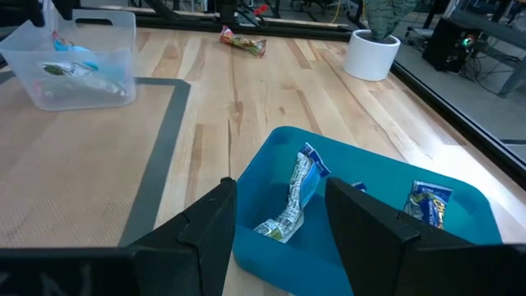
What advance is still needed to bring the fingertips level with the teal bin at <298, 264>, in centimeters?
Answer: For the fingertips to be even with the teal bin, the arm must advance 4.1 centimeters.
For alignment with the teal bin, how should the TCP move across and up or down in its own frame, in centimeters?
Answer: To face the teal bin head-on, the hand should translate 1.4 centimeters to the right and 7.7 centimeters down.
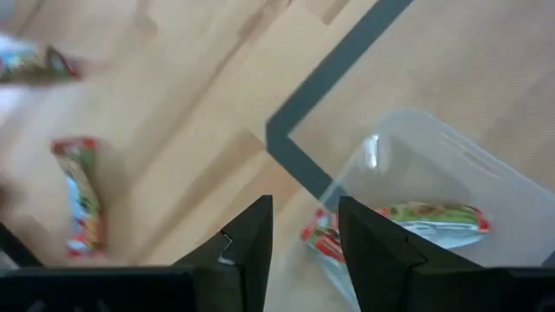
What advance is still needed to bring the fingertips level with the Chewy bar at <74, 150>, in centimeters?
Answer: For the fingertips to be even with the Chewy bar at <74, 150>, the arm must advance 17.9 centimeters.
